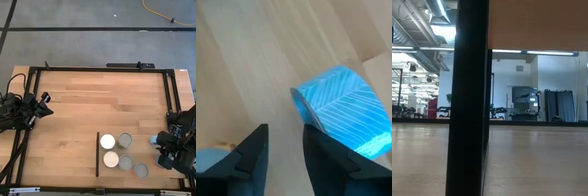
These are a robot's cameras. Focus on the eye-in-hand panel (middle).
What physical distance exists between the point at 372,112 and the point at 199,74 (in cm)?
13.9

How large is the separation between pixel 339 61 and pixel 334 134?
8.8 centimetres

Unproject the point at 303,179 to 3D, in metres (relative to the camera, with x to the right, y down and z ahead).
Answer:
(0.007, 0.067, 0.160)

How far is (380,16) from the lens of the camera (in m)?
0.328

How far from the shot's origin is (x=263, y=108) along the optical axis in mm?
161

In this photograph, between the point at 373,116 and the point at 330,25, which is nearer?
the point at 373,116

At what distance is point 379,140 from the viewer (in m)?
0.102

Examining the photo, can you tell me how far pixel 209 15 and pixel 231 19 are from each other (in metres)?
0.020

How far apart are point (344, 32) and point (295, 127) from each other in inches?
8.79

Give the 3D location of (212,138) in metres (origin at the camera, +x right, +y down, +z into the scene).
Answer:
(-0.070, 0.035, 0.157)

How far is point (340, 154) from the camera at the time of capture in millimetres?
70

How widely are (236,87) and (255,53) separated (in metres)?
0.034

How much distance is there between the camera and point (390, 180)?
0.042m

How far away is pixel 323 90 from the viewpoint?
103 mm

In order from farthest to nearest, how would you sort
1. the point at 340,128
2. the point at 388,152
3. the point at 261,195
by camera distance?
the point at 388,152
the point at 340,128
the point at 261,195

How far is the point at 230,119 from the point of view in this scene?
0.159 meters

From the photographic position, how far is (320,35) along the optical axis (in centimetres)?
16.8

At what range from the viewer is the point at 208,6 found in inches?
6.49

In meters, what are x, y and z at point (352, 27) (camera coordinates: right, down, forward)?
(0.094, -0.114, 0.325)

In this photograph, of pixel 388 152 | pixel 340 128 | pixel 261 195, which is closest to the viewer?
pixel 261 195

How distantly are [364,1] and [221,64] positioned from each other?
0.275 m

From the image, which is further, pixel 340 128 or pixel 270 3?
pixel 270 3

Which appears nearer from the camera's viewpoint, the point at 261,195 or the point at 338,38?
the point at 261,195
